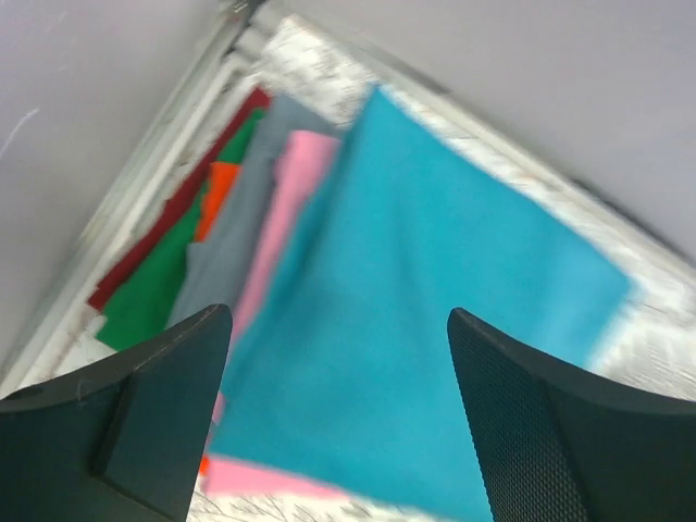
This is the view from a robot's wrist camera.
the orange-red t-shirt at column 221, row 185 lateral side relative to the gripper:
left
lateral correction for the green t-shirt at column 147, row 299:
left by 12.8 cm
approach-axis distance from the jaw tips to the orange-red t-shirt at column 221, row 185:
14.0 cm
